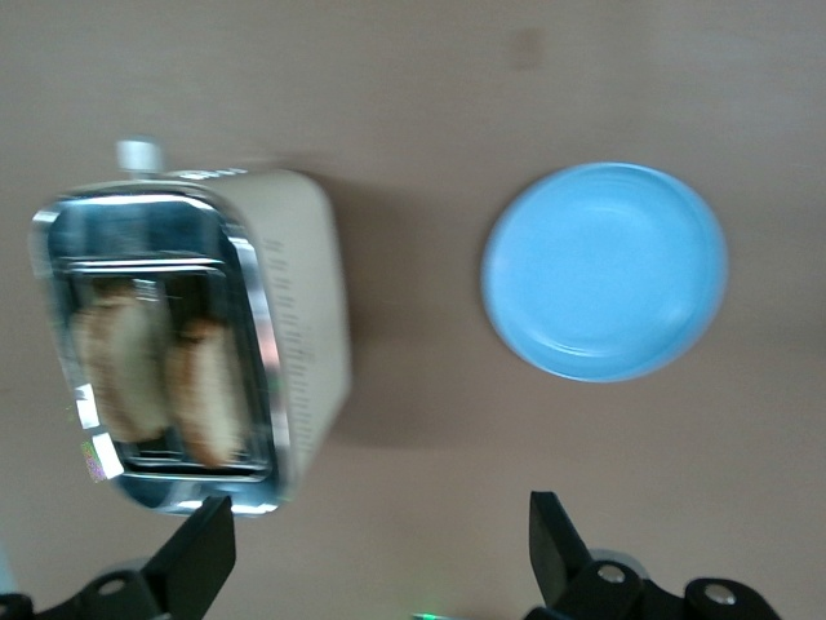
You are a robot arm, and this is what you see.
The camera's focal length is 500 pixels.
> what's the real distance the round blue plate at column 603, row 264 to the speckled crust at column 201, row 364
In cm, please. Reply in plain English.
The round blue plate at column 603, row 264 and the speckled crust at column 201, row 364 sit about 34.1 cm from each other.
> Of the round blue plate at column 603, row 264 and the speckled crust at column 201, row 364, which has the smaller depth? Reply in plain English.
Comparing the round blue plate at column 603, row 264 with the speckled crust at column 201, row 364, the nearer to the camera is the speckled crust.
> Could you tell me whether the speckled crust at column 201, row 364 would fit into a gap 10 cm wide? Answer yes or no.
Yes
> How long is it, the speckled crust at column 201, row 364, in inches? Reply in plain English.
The object referred to as the speckled crust at column 201, row 364 is roughly 3.9 in long.
